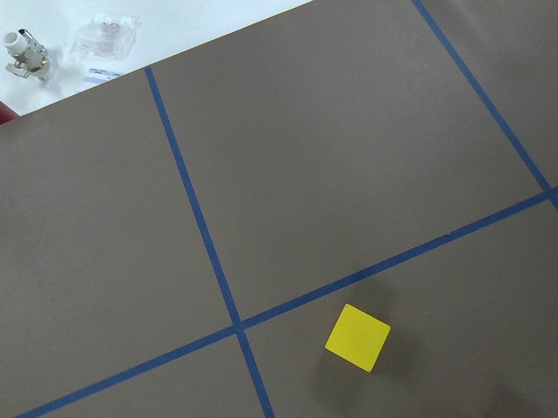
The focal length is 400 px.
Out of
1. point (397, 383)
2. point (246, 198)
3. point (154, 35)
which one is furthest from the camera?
point (154, 35)

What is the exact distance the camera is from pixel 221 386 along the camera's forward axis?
440 millimetres

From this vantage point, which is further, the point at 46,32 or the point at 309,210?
the point at 46,32

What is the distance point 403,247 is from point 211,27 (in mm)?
467

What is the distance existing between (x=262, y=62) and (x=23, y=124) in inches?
13.70

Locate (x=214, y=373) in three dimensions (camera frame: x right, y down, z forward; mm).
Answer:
(-71, 179, 445)

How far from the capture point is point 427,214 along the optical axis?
1.555 feet

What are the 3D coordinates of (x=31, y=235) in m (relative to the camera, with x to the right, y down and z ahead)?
(-0.316, 0.032, 0.516)

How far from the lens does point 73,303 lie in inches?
19.01

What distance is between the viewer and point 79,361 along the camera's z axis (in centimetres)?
46.2

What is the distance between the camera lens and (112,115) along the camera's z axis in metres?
0.559

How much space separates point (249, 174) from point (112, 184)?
0.590ft

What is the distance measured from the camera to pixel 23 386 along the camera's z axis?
1.506ft

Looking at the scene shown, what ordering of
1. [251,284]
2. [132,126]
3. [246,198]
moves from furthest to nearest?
1. [132,126]
2. [246,198]
3. [251,284]

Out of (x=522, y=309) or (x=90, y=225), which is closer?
(x=522, y=309)

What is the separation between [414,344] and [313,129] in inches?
11.13

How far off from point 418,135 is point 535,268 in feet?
0.661

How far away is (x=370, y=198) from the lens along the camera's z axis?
0.487 metres

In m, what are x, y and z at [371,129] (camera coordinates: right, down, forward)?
(0.118, -0.104, 0.515)

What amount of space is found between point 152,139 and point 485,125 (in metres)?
0.427

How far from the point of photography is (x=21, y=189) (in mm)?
538

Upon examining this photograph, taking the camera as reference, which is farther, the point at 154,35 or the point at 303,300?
the point at 154,35

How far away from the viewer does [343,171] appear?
501 millimetres
